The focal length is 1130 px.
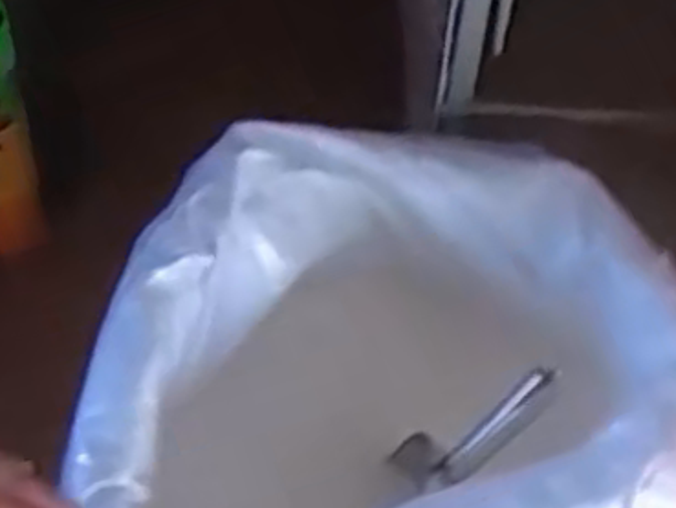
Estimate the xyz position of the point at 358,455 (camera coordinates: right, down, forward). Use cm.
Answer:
(1.3, 13.7, 78.6)

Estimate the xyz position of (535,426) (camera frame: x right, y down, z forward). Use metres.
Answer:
(0.115, 0.100, 0.683)

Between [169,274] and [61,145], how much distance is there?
1.03 m

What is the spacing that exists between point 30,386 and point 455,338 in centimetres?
46.5

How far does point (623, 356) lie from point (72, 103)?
42.96 inches

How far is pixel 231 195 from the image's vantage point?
712 millimetres

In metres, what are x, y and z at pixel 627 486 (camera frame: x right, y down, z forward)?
(0.149, 0.119, 0.611)

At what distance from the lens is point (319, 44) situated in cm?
154.3

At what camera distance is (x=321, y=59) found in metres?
1.56

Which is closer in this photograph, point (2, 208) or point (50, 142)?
point (2, 208)

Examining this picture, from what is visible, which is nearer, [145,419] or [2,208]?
[145,419]

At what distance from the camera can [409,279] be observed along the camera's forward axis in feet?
2.46

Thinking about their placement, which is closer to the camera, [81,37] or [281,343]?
[281,343]

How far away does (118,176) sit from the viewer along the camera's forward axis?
167.5cm

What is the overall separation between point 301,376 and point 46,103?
0.99 metres

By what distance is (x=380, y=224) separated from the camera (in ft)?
2.47

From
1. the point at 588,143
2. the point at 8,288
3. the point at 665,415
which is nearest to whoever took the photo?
the point at 665,415

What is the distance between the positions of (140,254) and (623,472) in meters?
0.30

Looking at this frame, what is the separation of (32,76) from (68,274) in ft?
2.12

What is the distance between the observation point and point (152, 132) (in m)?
1.64

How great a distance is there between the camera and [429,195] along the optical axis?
0.75m

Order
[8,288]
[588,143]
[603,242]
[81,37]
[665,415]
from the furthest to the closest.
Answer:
[81,37]
[8,288]
[588,143]
[603,242]
[665,415]

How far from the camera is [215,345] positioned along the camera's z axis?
0.72 meters
